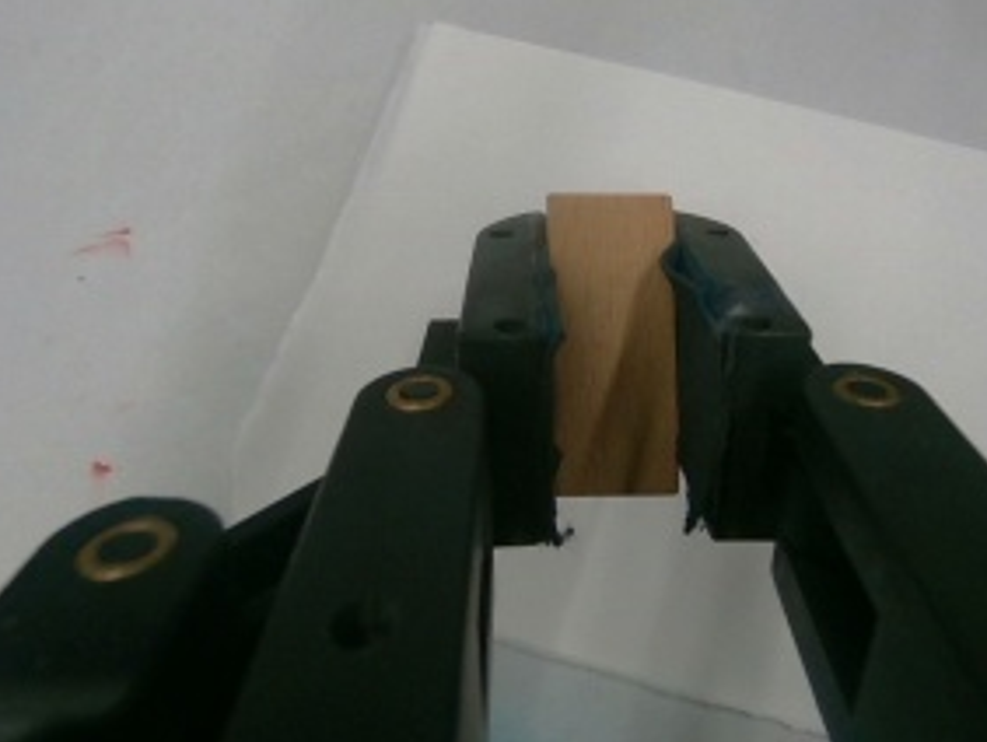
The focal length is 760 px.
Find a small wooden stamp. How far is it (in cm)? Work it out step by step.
Location: (614, 344)
Edges: (610, 193), (616, 494)
Apparent size = sqrt((616 - 610)^2 + (494 - 193)^2) = 301 px
Actual size ≈ 4.0 cm
Distance = focal length * actual size / apparent size = 760 * 4.0 / 301 = 10.1 cm
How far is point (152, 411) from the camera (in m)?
0.141
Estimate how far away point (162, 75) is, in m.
0.153
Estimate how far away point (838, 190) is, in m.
0.144
